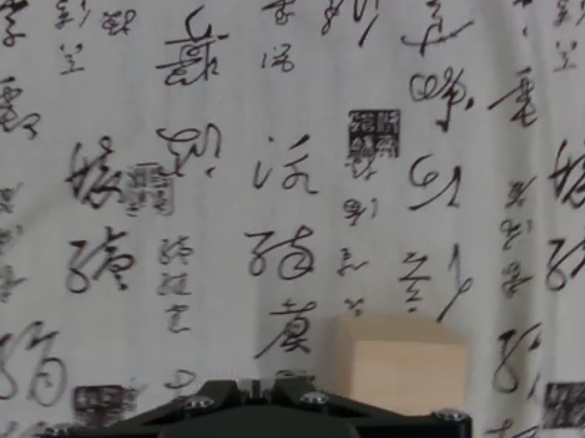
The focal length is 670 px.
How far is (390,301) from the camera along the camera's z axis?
0.407 metres

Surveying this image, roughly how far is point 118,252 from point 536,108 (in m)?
0.262

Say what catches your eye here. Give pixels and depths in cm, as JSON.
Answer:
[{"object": "cube", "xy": [406, 366], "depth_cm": 35.3}]

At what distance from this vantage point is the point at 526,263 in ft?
1.347

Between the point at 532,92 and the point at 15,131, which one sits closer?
the point at 15,131

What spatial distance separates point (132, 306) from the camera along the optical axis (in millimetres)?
392

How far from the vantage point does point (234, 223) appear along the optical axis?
0.395 meters

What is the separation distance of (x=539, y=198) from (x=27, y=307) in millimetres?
312

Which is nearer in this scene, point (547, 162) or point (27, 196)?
point (27, 196)

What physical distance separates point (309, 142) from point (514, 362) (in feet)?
0.603

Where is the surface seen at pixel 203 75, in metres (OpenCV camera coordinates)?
(-0.052, -0.083, 0.385)

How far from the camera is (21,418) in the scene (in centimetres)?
39.2

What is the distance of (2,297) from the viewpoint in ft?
1.264

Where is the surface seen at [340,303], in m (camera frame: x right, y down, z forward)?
(0.029, 0.051, 0.405)

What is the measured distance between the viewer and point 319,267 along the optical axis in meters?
0.402

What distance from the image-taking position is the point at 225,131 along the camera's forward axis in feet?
1.281

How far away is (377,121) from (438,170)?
0.153 ft
